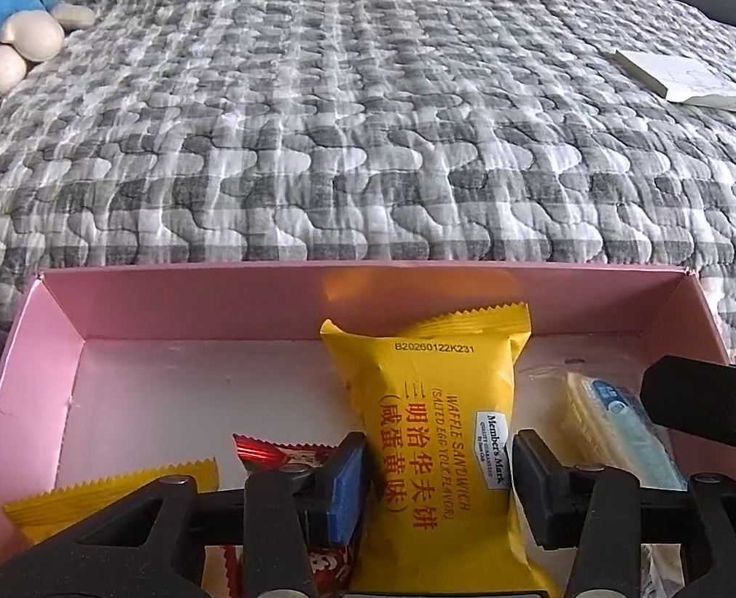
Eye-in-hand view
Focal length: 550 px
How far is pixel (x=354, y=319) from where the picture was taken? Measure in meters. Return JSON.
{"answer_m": 0.203}
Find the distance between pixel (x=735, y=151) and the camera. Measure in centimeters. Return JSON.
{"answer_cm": 25.1}
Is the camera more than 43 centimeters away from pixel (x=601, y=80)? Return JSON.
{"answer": false}
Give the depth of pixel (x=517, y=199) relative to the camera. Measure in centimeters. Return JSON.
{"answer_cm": 22.8}
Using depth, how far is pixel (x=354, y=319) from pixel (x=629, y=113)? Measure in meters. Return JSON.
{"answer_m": 0.199}
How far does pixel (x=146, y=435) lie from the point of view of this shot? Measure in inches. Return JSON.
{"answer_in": 7.5}
